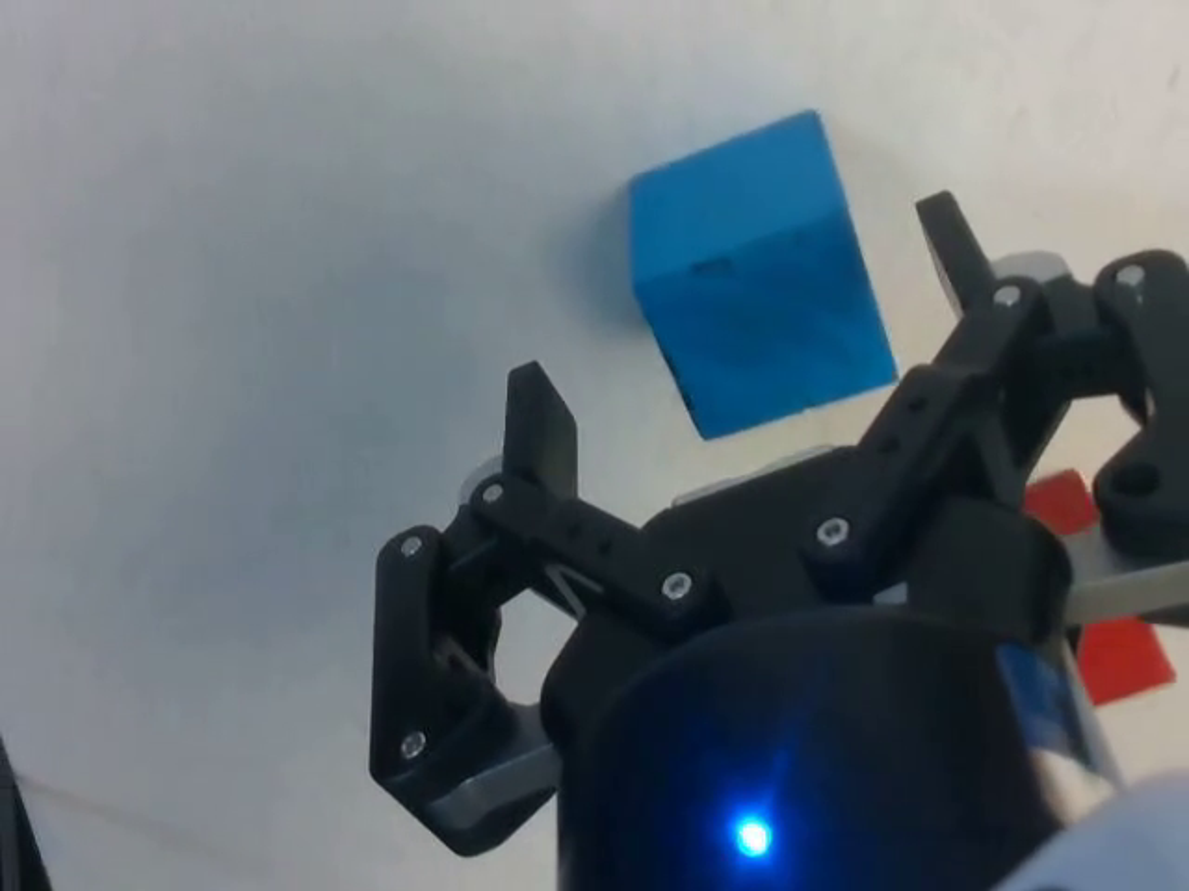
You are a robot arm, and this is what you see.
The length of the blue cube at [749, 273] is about 2.6 in.
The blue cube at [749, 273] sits 9.6 in from the camera.
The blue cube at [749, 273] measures 1.9 in across.
